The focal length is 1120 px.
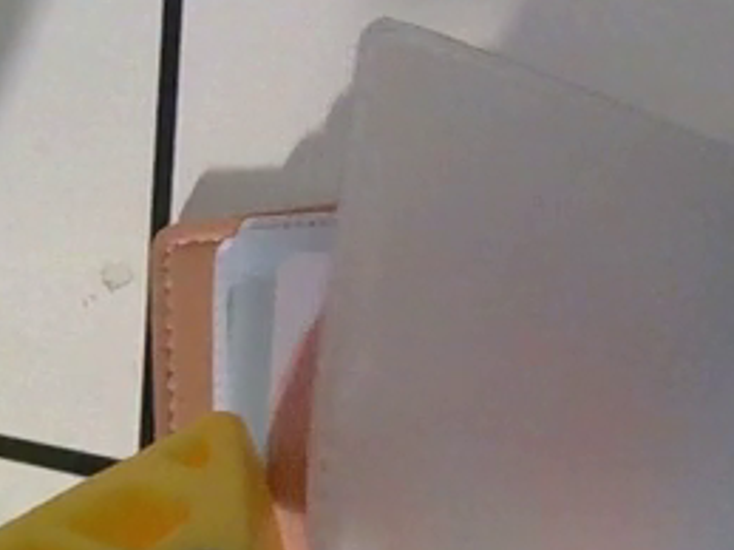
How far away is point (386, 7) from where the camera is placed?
0.150m

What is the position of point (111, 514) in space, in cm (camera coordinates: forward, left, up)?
(11.6, 2.6, -2.5)

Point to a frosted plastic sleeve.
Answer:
[559, 395]

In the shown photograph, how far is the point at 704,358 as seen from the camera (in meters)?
0.113

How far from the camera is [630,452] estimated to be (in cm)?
11.6

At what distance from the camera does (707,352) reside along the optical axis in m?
0.113

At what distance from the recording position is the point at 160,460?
4.95 inches

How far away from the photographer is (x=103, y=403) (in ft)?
0.579

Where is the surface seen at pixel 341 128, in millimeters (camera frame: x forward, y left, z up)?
(153, 3, 19)

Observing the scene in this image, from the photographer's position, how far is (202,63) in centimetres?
16.7

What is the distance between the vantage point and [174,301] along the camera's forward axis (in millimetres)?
167
